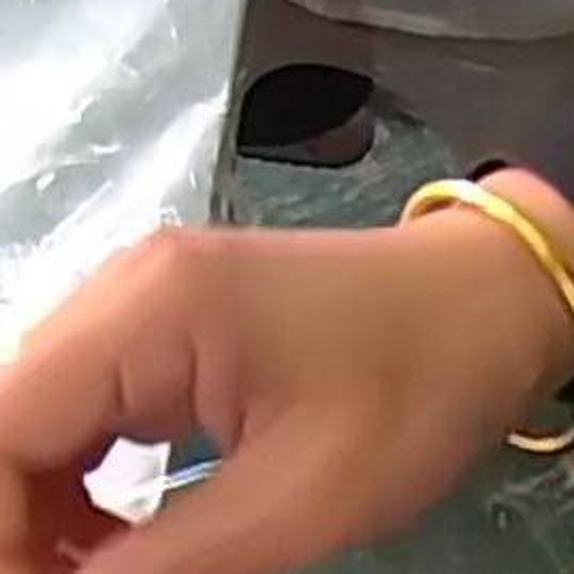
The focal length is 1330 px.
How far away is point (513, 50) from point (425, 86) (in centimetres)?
7.7

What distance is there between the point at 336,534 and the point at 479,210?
0.079 meters

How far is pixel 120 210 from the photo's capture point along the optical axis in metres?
0.440

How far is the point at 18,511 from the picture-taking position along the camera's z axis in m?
0.245

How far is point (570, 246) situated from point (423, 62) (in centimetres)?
67.7

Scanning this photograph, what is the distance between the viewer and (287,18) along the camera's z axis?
37.86 inches

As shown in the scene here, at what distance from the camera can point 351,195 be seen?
1402 millimetres

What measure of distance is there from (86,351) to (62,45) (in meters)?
0.265

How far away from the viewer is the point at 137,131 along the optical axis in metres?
0.462

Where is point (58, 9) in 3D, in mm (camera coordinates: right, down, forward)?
(-87, -106, 495)

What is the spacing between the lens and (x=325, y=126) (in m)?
1.130

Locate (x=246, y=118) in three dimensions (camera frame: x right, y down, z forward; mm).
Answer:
(-34, -142, 1109)

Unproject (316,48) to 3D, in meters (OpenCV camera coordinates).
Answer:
(0.022, -0.173, 0.959)

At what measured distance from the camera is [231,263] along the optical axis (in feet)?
0.824

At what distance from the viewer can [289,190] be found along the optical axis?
1381mm

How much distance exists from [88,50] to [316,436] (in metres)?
0.267

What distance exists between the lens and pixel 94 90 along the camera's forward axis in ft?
1.525

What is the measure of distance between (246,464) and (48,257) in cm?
19.3
